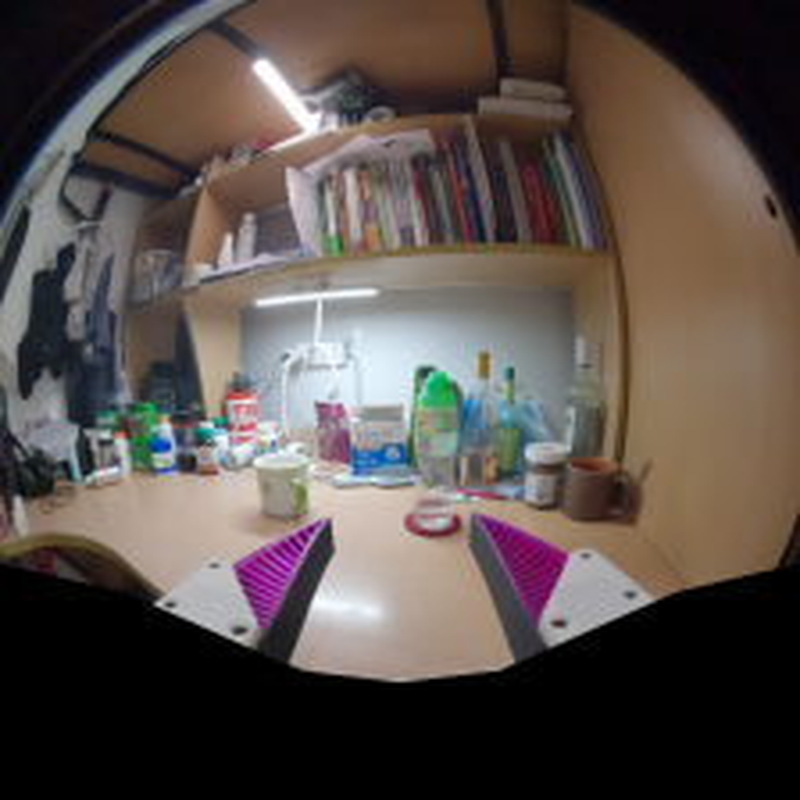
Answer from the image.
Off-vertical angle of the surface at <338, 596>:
90 deg
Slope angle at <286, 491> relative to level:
86 deg
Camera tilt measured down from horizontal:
6 deg
